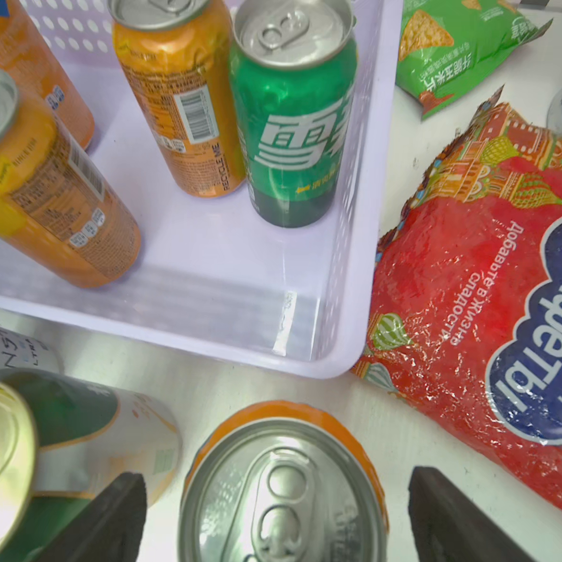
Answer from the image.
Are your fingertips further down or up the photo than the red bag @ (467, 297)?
Down.
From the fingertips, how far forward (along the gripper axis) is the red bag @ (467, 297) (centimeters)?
9.9 centimeters.
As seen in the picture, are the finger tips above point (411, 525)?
Yes.
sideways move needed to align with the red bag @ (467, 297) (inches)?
4.5 inches to the right.
